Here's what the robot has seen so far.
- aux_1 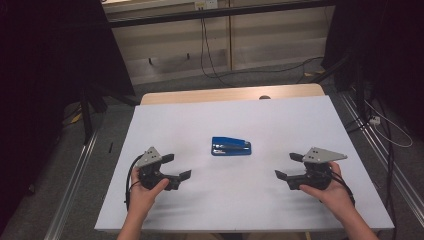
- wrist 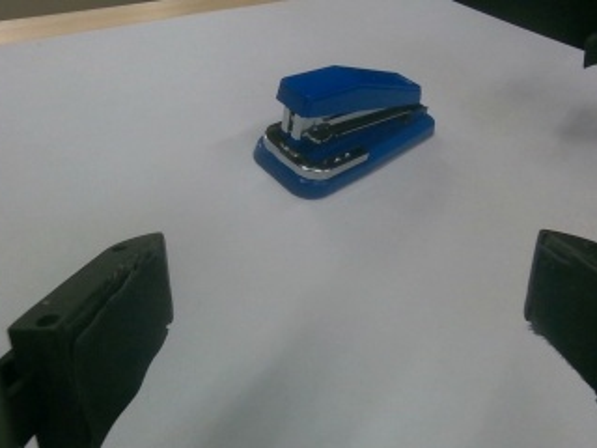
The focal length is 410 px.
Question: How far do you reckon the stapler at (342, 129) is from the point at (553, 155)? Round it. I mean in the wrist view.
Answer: It's about 0.18 m.

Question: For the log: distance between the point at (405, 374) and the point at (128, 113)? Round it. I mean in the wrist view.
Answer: Best guess: 0.23 m.

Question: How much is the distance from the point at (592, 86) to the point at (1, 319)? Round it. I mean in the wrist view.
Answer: Estimated: 0.52 m.

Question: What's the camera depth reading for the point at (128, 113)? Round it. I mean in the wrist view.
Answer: It's about 0.27 m away.

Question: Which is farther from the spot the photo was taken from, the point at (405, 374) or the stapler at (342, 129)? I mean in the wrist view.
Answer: The more distant is the stapler at (342, 129).

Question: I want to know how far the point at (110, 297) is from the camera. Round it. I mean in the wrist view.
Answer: Around 0.07 m.

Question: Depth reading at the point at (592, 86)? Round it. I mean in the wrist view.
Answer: It's 0.41 m away.

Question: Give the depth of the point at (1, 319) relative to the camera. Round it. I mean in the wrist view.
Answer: It's about 0.16 m away.

